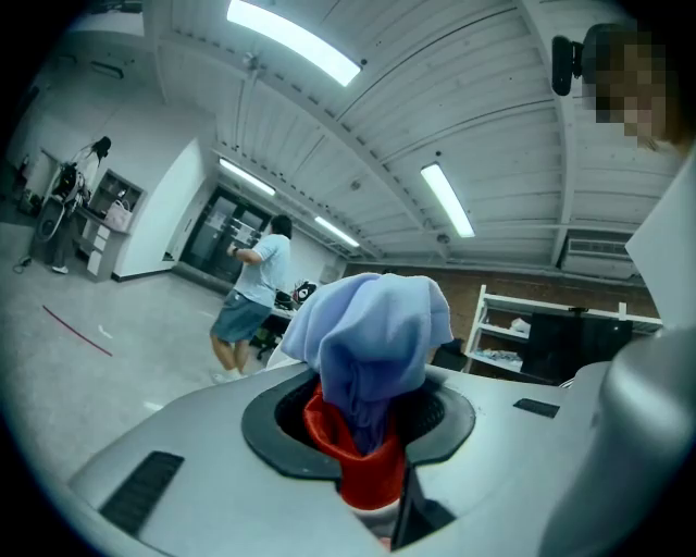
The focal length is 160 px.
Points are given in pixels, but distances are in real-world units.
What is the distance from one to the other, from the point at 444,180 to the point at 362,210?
1950 mm

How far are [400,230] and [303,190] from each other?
217.2 centimetres

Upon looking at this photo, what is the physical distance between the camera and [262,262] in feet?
3.708

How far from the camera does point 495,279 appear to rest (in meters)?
2.355

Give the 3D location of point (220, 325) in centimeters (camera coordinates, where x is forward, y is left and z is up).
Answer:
(96.9, 93.7, -34.4)

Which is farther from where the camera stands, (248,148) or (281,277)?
(248,148)

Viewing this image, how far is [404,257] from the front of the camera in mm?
4181

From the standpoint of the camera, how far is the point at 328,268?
15.650ft

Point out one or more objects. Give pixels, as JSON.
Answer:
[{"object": "cloth", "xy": [375, 332]}]

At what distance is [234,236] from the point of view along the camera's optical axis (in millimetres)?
3643

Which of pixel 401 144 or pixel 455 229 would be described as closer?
pixel 401 144

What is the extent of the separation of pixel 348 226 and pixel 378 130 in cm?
264.1

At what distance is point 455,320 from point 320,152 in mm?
3572

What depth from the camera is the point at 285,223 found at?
1.339 metres

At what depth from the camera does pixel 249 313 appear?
3.519ft

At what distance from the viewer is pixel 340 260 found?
16.162 ft

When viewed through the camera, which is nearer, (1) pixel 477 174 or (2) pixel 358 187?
(1) pixel 477 174

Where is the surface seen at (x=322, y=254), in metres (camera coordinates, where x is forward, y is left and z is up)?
(4.697, 0.841, 0.690)
